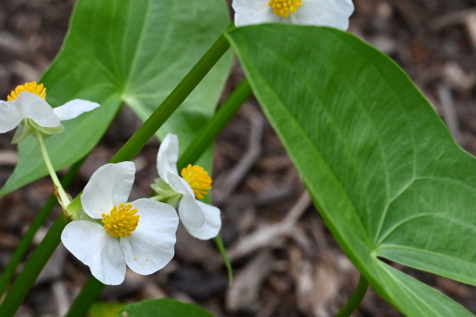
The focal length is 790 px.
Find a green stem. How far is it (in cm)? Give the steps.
Location: (173, 100)
Edges: (114, 162), (232, 24)
Apparent span = sqrt((232 - 114)^2 + (162 - 24)^2) = 182 px
Real span: about 4.7 cm
Depth = focal length * real span / apparent span = 790 * 4.7 / 182 = 20.4 cm
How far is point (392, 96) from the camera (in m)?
0.202
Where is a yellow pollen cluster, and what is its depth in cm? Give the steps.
Location: (28, 89)
Edges: (6, 95), (45, 88)
Apparent span = sqrt((45 - 6)^2 + (95 - 88)^2) = 40 px
Real span: about 1.2 cm
Depth = focal length * real span / apparent span = 790 * 1.2 / 40 = 23.7 cm
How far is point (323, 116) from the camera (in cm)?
19.2
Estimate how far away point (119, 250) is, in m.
0.208
